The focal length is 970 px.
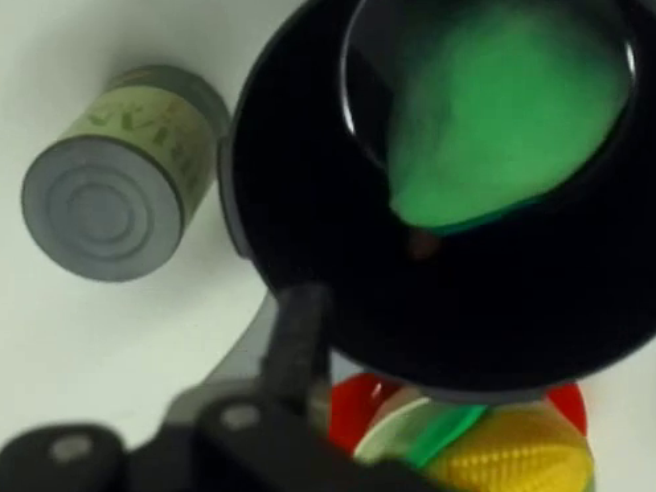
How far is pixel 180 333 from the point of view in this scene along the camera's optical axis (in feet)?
1.16

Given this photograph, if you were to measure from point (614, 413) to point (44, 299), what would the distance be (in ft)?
0.68

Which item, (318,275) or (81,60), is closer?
(318,275)

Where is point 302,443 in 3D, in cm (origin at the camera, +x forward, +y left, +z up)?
(11.2, 0.3, -2.2)

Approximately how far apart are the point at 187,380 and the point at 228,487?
0.26m

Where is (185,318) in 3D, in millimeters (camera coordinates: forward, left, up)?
(350, 50, -25)

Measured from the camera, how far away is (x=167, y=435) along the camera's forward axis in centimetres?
12.4

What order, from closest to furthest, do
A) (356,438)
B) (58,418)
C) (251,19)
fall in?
(251,19) < (356,438) < (58,418)

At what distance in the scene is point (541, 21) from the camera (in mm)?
227

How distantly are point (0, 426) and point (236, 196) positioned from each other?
20.4 centimetres

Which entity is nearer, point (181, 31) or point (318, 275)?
point (318, 275)

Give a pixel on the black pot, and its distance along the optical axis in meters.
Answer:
(475, 331), 0.261 meters

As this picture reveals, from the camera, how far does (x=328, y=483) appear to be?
0.321 ft

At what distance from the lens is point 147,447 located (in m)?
0.12

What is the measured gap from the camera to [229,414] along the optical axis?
11.7 centimetres

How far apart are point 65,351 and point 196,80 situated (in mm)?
120

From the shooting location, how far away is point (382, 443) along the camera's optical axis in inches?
12.18

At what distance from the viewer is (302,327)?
14.1cm
